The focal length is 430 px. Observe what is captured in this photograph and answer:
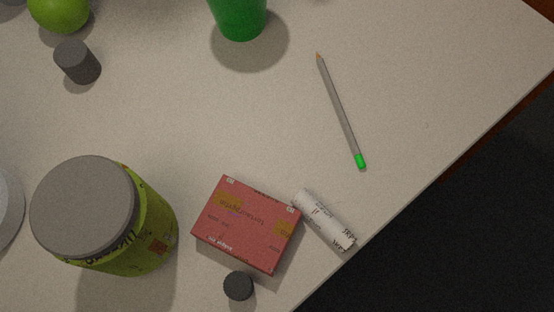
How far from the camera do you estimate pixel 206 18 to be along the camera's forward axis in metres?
0.517

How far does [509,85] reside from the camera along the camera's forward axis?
18.49 inches

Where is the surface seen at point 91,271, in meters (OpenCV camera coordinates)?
(-0.180, 0.111, 0.418)

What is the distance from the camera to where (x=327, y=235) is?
405 mm

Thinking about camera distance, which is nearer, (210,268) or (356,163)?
(210,268)

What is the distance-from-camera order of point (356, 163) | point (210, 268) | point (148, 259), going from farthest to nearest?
1. point (356, 163)
2. point (210, 268)
3. point (148, 259)

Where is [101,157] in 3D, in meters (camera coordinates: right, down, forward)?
(-0.134, 0.001, 0.330)

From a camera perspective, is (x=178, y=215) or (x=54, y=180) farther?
(x=178, y=215)

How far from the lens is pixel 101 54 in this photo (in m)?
0.505

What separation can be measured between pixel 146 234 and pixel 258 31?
0.270 m

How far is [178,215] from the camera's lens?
43.4cm

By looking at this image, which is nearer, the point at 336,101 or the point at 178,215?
the point at 178,215

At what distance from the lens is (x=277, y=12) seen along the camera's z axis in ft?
1.692

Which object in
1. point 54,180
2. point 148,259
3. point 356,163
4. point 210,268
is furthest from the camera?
point 356,163

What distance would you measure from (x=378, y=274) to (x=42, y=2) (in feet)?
2.876

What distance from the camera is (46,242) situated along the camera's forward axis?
30.8 cm

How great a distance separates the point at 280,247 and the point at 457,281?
78.9cm

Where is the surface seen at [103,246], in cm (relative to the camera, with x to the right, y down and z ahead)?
(-12.3, 6.4, 30.6)

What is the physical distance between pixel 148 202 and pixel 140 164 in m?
0.125

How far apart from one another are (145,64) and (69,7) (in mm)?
98

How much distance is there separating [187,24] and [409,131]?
0.935 feet

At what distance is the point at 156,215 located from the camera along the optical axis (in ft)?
1.179

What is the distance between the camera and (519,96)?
464 mm
